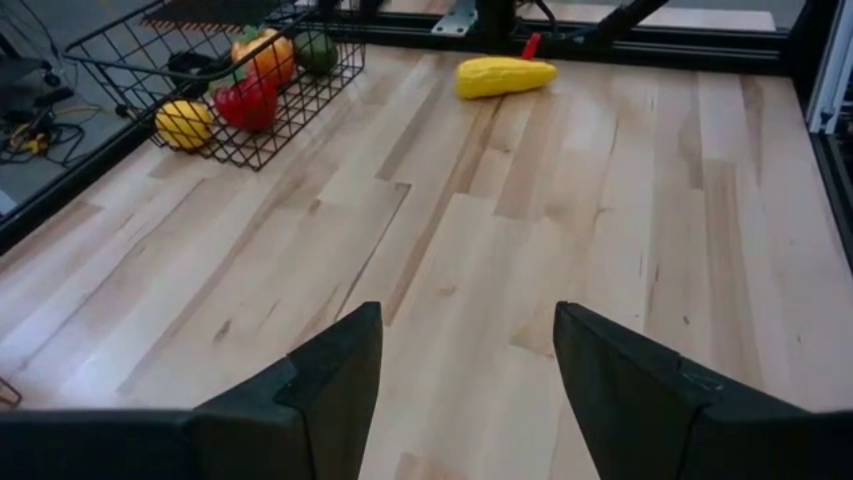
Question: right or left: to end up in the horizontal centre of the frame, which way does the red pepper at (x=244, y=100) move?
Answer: right

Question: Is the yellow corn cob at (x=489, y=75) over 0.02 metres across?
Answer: yes

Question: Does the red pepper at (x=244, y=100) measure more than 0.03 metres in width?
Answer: yes

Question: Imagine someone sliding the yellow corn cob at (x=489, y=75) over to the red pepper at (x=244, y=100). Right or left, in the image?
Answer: left

